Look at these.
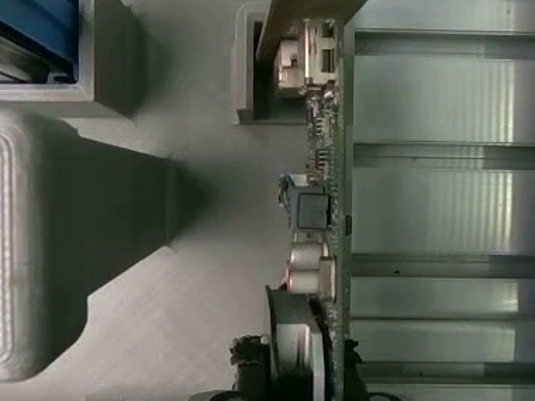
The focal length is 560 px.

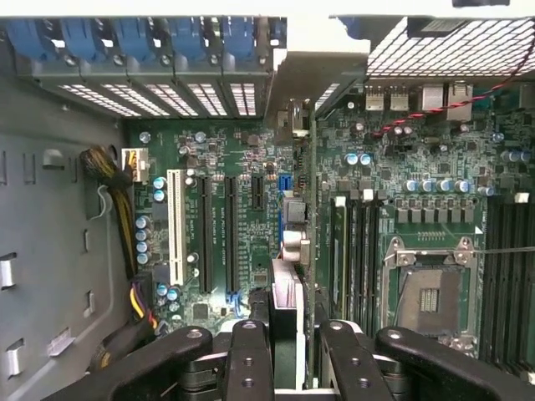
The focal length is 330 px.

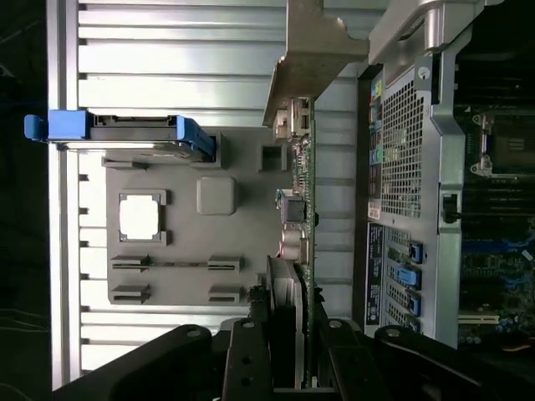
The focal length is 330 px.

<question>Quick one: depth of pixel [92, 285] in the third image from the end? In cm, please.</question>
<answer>7.7</answer>
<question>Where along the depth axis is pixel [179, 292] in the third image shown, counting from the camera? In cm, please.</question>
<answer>39.2</answer>
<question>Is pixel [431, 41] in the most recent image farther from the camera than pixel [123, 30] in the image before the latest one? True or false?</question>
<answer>true</answer>
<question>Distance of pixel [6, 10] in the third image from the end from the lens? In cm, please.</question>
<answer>11.8</answer>
